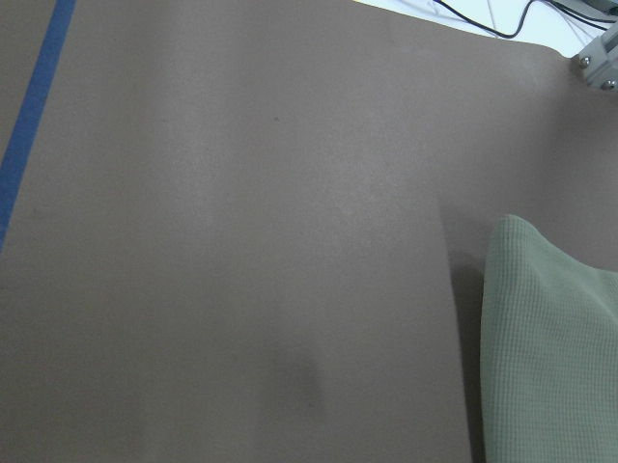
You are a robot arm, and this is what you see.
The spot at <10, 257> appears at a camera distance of 188mm.
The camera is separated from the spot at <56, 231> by 198mm.
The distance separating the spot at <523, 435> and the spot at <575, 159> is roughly 204mm.
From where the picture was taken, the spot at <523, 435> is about 213mm away.
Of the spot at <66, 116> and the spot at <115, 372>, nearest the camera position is the spot at <115, 372>.
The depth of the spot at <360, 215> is 248mm.
